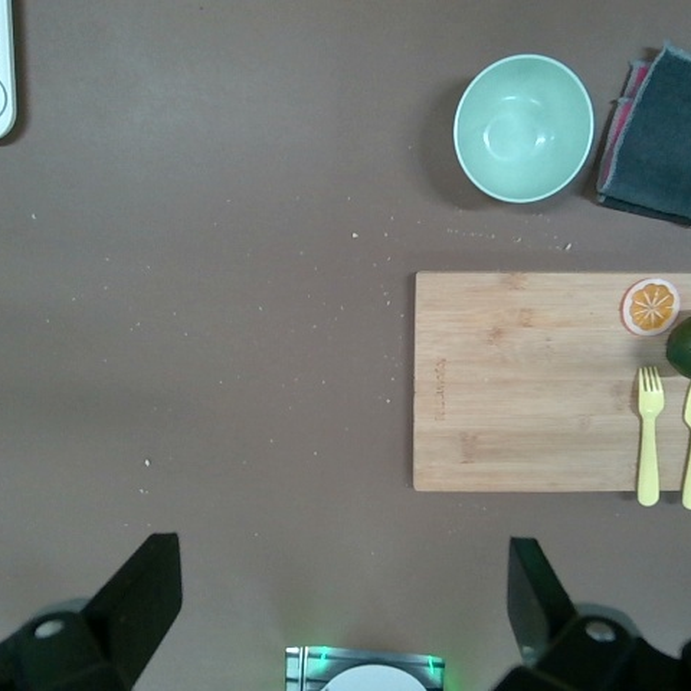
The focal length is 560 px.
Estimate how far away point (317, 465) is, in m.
0.613
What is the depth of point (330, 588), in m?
0.652
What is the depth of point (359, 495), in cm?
62.1
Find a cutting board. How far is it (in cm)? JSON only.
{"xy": [529, 359], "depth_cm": 56.5}
